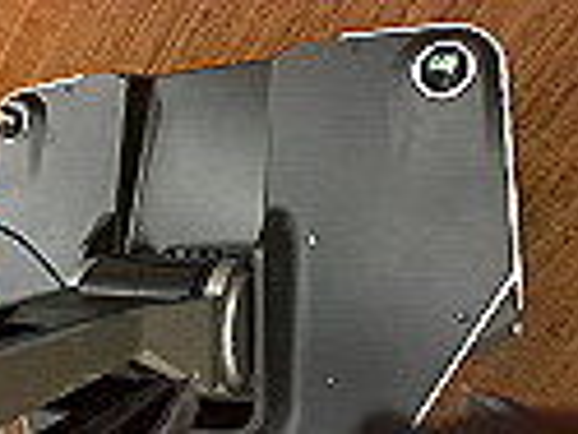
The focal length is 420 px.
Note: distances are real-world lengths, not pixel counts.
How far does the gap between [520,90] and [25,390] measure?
0.69 meters

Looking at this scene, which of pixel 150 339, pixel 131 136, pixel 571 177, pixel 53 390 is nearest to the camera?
pixel 53 390

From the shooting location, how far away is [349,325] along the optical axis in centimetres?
38.9

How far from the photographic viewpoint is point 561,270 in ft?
2.03

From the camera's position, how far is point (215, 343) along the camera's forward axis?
0.34 meters

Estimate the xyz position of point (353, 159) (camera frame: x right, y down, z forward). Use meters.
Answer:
(0.063, -0.057, 0.415)

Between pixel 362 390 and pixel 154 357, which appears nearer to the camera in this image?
pixel 154 357

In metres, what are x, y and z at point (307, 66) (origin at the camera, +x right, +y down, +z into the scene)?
(0.019, -0.158, 0.441)

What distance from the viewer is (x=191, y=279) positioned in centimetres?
35.0

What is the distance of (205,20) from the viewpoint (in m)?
0.76

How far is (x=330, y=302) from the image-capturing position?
395 millimetres

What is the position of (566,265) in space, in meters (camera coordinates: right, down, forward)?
(0.392, 0.069, 0.618)

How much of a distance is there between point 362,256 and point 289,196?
93 millimetres

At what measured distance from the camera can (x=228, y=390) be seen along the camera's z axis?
364 mm

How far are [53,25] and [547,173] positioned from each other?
959mm

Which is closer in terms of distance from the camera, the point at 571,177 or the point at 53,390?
the point at 53,390

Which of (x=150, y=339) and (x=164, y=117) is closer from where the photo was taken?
(x=150, y=339)

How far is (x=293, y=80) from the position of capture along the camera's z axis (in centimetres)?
44.3

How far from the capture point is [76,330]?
20.8 cm

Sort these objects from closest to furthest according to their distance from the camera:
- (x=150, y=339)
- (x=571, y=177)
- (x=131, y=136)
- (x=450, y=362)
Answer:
(x=150, y=339), (x=450, y=362), (x=131, y=136), (x=571, y=177)

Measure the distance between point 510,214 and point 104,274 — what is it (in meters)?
0.36

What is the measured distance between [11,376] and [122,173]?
0.35 metres

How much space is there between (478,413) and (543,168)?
61.8 centimetres
